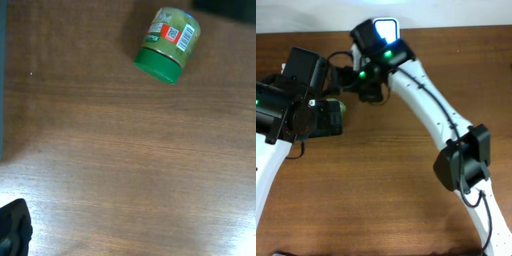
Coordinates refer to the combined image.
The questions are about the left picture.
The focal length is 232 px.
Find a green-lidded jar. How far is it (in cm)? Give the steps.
Pixel: (167, 43)
Edges: (146, 32), (190, 54)
Size in pixels = √((190 - 146)² + (54 - 32)²) = 49 px
Physical size ≈ 6.6 cm
Depth = focal length × physical size / size in pixels = 232 × 6.6 / 49 = 31.2 cm
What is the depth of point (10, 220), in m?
0.081
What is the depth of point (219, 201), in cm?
37.2
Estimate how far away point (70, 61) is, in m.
0.374
